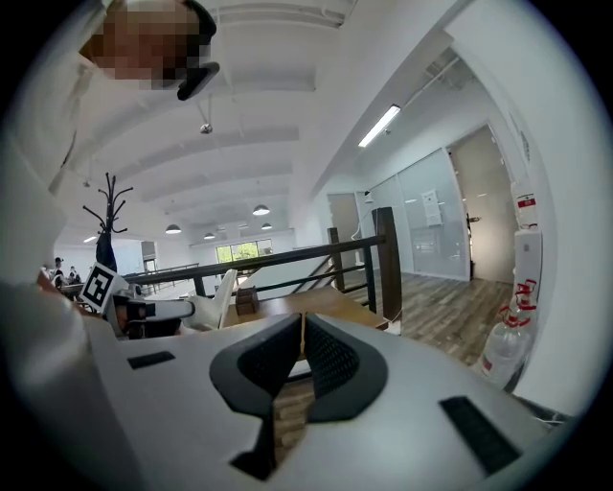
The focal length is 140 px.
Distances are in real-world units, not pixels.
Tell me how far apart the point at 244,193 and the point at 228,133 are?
2742mm

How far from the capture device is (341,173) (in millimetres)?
3993

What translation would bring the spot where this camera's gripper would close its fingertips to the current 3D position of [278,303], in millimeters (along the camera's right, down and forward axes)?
(-168, 319, 744)

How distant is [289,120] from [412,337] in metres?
4.212

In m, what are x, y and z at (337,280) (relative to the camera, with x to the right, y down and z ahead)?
(0.597, 0.706, 2.685)

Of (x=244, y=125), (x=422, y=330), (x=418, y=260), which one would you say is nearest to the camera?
(x=422, y=330)

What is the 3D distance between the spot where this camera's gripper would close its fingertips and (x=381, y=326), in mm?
512

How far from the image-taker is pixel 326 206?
3888 millimetres

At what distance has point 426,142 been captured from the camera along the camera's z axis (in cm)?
195.9

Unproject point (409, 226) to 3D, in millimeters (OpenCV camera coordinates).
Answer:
(2412, -393, 2961)

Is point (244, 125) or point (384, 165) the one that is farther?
point (384, 165)

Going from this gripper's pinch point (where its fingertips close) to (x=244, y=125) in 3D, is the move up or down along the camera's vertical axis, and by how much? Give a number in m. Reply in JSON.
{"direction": "up", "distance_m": 2.605}

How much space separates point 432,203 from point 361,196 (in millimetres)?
2105

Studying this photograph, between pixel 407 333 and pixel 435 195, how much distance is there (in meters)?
2.566

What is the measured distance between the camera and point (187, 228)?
5.090 meters

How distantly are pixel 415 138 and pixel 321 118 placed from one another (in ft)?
6.625

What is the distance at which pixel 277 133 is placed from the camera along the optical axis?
2.974 meters

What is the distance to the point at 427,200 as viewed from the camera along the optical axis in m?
2.379

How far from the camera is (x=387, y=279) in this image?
52.84 inches

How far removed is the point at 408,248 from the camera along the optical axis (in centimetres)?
308.3

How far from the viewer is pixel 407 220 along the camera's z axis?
9.777 feet

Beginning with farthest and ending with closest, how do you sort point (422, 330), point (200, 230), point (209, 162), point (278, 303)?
point (200, 230)
point (209, 162)
point (422, 330)
point (278, 303)

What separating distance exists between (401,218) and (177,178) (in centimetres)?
638.7

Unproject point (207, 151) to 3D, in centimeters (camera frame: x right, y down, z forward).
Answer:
(-248.0, -229.4, 284.8)

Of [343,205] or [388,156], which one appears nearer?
[388,156]

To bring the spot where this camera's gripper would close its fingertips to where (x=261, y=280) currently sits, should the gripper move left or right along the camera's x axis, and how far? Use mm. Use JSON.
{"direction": "left", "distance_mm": 804}
